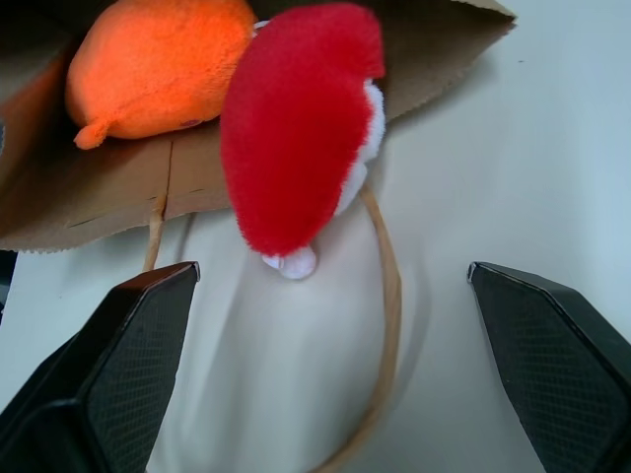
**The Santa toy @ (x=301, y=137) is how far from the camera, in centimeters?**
9.9 centimeters or so.

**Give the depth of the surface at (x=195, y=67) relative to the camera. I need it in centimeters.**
13.9 centimeters, roughly.

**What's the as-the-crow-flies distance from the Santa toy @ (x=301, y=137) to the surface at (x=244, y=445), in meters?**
It's about 0.091 meters.

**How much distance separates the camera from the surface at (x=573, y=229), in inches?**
4.2 inches from the camera.

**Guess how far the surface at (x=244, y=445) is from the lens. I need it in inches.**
Somewhere near 4.5 inches.

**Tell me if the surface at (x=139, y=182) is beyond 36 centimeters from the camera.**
no

